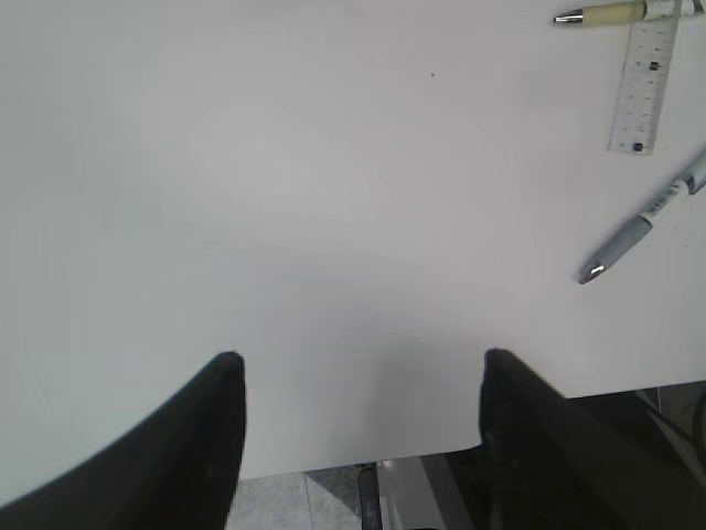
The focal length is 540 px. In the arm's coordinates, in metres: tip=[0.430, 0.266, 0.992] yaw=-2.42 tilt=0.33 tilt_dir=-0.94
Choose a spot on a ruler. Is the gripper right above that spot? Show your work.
Ruler: pixel (645, 83)
Spot straight below the gripper: (347, 284)
Offset right in the image ≈ 0.189 m
Offset up in the image ≈ 0.130 m
Image right, in the arm's axes = (cos(yaw), sin(yaw)) = (cos(-2.42), sin(-2.42)) = (-0.751, -0.661)
Image up, in the arm's axes = (-sin(yaw), cos(yaw)) = (0.661, -0.751)
Move = offset right × image right + offset up × image up = 0.189 × (-0.751, -0.661) + 0.130 × (0.661, -0.751) = (-0.056, -0.223) m
Goal = tip + move = (0.430, 0.266) + (-0.056, -0.223) = (0.374, 0.043) m
Length of the move = √((-0.056)² + (-0.223)²) = 0.230 m
Lined up (within 0.02 m)? 0.230 ≥ 0.02, so no
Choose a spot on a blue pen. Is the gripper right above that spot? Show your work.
Blue pen: pixel (645, 226)
Spot straight below the gripper: (347, 284)
Offset right in the image ≈ 0.187 m
Offset up in the image ≈ 0.039 m
Image right, in the arm's axes = (cos(yaw), sin(yaw)) = (cos(-2.42), sin(-2.42)) = (-0.751, -0.661)
Image up, in the arm's axes = (-sin(yaw), cos(yaw)) = (0.661, -0.751)
Move = offset right × image right + offset up × image up = 0.187 × (-0.751, -0.661) + 0.039 × (0.661, -0.751) = (-0.115, -0.153) m
Goal = tip + move = (0.430, 0.266) + (-0.115, -0.153) = (0.315, 0.113) m
Length of the move = √((-0.115)² + (-0.153)²) = 0.191 m
Lined up (within 0.02 m)? 0.191 ≥ 0.02, so no
